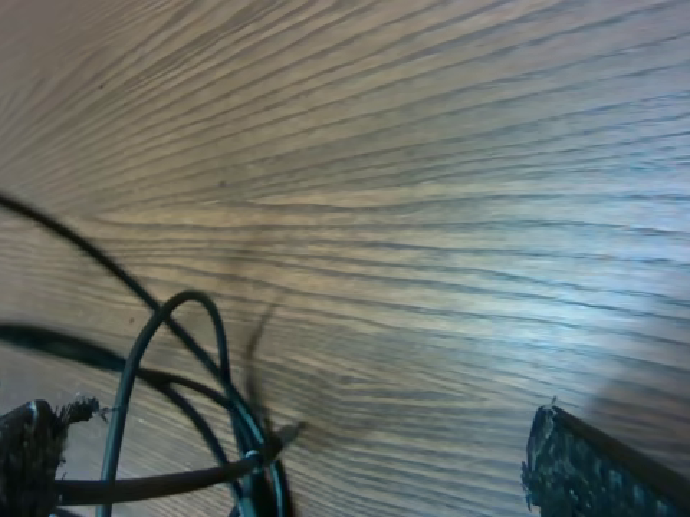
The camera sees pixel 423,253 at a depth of 7 in.
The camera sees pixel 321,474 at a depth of 7 in.
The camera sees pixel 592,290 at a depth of 6 in.
